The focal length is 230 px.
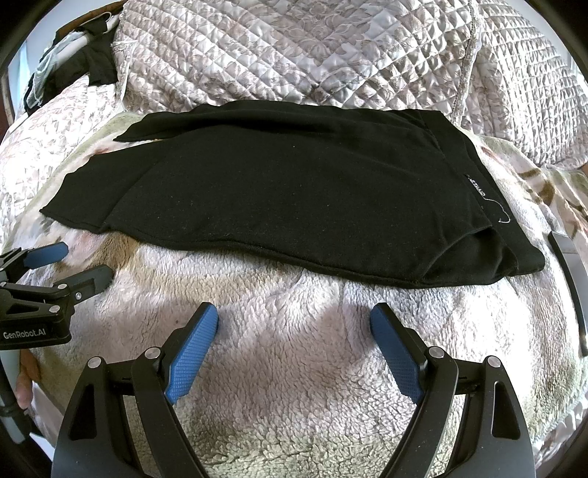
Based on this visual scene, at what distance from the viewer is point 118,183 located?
0.196 metres

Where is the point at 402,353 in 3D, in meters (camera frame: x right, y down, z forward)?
(0.041, 0.040, 0.071)

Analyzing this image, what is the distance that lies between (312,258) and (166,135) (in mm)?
310

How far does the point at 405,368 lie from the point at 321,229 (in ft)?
0.300

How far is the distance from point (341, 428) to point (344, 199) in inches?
5.65

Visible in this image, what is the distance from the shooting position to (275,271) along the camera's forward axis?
0.128 metres

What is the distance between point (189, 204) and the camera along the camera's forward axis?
160 millimetres

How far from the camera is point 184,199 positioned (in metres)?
0.164

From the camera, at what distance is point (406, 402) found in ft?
0.252

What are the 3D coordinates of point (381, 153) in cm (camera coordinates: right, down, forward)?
(9.4, -9.9, 21.2)

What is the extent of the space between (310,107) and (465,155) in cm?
24.6

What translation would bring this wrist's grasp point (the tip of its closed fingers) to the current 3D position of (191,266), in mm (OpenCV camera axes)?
(-64, -24, 2)

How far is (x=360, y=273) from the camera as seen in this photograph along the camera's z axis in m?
0.117

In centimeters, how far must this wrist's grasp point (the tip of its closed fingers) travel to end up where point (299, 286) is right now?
1.7

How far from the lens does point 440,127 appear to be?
25.3 cm

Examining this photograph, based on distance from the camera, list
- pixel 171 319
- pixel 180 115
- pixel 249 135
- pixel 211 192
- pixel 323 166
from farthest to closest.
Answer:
pixel 180 115 > pixel 249 135 > pixel 323 166 > pixel 211 192 > pixel 171 319

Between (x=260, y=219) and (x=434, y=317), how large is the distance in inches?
4.91

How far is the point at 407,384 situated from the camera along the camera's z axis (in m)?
0.062

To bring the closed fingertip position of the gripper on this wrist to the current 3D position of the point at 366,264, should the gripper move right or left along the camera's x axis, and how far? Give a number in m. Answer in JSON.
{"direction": "right", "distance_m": 0.039}

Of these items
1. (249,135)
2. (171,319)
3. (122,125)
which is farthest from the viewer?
(122,125)

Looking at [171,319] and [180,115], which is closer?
[171,319]

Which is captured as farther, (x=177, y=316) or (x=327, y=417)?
(x=177, y=316)

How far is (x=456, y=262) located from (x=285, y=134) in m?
0.219

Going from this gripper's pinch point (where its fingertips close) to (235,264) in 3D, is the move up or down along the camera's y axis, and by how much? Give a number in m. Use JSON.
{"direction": "up", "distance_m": 0.025}

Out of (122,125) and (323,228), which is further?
(122,125)

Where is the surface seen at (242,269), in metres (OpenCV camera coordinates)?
(-0.029, 0.013, 0.130)

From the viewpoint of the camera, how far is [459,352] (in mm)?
88
